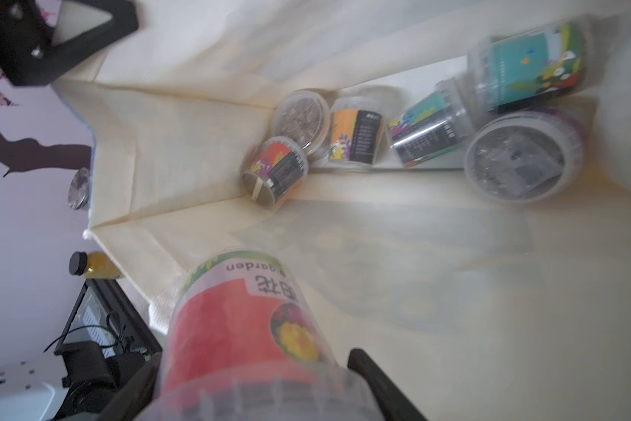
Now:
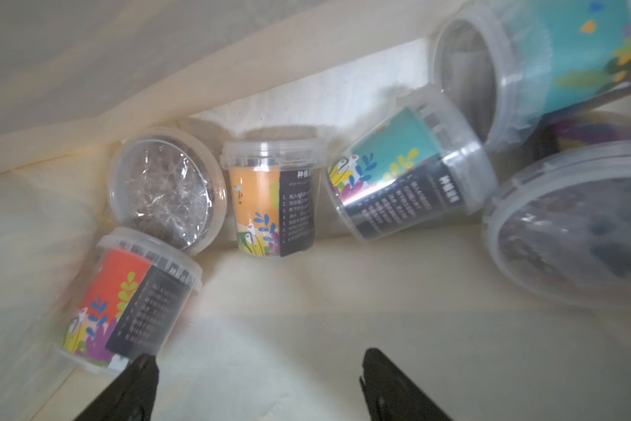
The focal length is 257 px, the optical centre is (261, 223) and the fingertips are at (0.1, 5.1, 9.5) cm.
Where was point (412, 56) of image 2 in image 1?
[455, 66]
